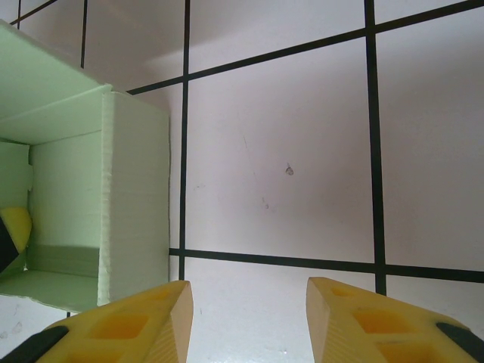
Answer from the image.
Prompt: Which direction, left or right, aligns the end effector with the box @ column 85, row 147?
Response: Left

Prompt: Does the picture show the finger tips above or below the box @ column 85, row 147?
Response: Below

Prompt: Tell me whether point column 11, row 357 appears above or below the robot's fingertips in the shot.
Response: Below

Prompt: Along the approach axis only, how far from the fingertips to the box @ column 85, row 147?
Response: About 12.8 centimeters

